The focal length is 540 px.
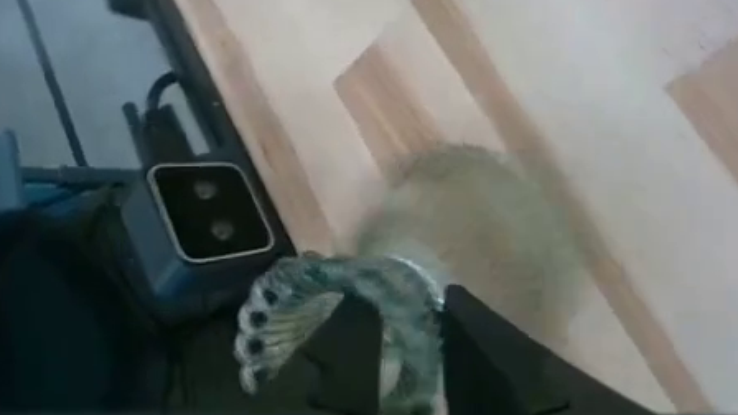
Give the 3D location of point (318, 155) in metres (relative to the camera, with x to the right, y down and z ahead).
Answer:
(-0.018, -0.018, 0.191)

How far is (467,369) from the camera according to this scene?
78mm

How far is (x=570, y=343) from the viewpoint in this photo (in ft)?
0.482

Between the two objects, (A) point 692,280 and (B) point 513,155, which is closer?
(A) point 692,280

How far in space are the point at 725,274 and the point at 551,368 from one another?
0.083 meters

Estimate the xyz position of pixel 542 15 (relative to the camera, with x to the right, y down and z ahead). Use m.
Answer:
(0.047, -0.052, 0.145)

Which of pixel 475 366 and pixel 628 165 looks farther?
pixel 628 165

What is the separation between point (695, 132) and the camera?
0.128m

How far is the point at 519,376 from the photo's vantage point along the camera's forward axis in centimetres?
6.7

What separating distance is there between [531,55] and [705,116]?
0.149 ft

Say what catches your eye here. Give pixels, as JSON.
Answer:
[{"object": "green holder", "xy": [407, 318]}]

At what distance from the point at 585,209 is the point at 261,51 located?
0.129 m

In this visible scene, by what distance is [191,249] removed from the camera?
18.7 cm

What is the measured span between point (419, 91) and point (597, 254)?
0.071 meters

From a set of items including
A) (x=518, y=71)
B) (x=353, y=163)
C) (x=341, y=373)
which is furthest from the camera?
(x=353, y=163)

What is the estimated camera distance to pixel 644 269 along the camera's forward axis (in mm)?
136

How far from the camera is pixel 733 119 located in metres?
0.123

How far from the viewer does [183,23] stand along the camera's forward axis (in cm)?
22.6
